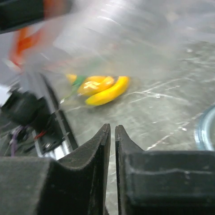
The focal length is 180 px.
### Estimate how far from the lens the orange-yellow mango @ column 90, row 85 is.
The estimated depth of the orange-yellow mango @ column 90, row 85 from the camera is 0.506 meters.

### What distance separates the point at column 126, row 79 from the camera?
The depth at the point at column 126, row 79 is 0.519 meters.

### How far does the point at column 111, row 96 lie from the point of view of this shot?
The point at column 111, row 96 lies at roughly 0.496 meters from the camera.

